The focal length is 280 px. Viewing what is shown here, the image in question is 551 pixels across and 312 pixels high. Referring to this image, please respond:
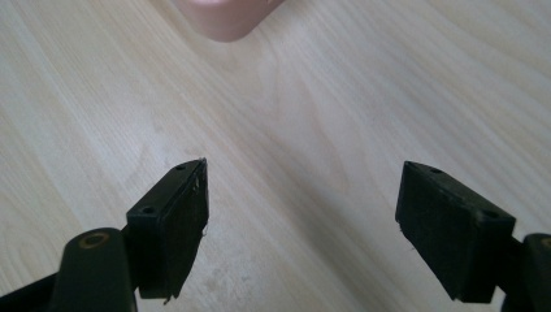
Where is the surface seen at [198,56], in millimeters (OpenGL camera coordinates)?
(-46, 59, -168)

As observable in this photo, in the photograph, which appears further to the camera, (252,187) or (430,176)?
(252,187)

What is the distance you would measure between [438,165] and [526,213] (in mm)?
48

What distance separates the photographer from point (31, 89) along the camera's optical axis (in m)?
0.177

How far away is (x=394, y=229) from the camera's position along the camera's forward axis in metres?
0.148

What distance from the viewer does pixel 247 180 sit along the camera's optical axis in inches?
6.22

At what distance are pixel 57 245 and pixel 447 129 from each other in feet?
0.752

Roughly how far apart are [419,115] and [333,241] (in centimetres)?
8.2

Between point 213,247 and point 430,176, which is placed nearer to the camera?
point 430,176

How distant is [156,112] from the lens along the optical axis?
167mm

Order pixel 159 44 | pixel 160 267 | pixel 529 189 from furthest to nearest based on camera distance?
pixel 159 44
pixel 529 189
pixel 160 267

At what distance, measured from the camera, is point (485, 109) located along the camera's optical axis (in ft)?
0.491

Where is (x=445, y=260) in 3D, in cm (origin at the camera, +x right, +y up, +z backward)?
(4.5, -2.7, -7.3)

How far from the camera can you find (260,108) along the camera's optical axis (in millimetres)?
161

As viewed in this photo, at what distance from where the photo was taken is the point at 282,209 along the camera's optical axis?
154mm

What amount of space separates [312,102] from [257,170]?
0.049 meters

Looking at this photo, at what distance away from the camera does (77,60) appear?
0.578 ft
